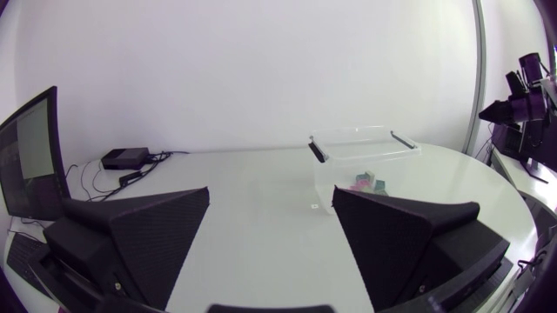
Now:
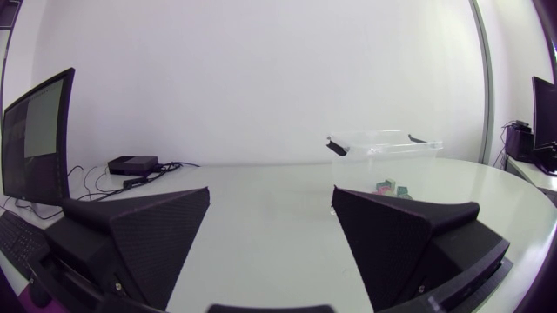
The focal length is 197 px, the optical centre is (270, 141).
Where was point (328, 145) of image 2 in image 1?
[310, 145]
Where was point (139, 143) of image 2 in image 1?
[129, 134]
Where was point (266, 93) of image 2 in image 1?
[251, 81]
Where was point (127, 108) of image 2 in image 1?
[113, 101]
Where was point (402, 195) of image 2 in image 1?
[380, 190]
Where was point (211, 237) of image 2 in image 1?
[208, 234]
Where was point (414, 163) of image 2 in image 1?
[390, 167]
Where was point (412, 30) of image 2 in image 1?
[404, 17]
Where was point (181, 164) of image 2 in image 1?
[171, 153]
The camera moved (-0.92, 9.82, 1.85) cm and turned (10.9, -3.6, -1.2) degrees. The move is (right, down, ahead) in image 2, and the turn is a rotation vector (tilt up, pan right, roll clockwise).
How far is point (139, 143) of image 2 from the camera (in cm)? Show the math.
In image 1: (129, 134)
Lens distortion: too large to triangulate
Estimated depth ≈ 80.6 cm
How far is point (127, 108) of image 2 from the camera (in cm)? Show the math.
In image 1: (113, 101)
Lens distortion: too large to triangulate
Estimated depth ≈ 77.1 cm
